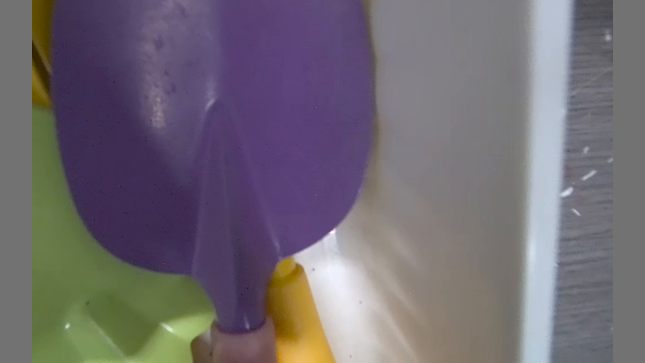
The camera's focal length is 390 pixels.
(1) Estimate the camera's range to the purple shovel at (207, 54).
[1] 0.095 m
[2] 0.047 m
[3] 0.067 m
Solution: [3]
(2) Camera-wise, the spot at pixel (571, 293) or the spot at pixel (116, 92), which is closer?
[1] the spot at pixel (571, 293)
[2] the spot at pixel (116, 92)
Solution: [2]
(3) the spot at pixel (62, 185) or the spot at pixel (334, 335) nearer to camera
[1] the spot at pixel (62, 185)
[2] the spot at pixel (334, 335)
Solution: [1]
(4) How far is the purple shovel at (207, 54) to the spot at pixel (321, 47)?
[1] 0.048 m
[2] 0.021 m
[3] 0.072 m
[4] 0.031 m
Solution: [2]
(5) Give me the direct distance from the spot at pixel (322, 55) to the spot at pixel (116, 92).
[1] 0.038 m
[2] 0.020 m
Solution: [1]
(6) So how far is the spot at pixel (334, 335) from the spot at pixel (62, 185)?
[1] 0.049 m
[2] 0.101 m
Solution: [2]
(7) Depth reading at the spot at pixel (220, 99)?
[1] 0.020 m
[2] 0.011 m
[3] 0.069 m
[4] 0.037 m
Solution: [3]
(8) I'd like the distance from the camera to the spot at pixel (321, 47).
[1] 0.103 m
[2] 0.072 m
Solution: [2]
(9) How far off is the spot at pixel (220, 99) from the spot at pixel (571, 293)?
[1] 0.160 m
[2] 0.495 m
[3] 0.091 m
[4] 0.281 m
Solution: [1]
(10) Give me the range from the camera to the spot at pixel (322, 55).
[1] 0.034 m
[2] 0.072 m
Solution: [2]
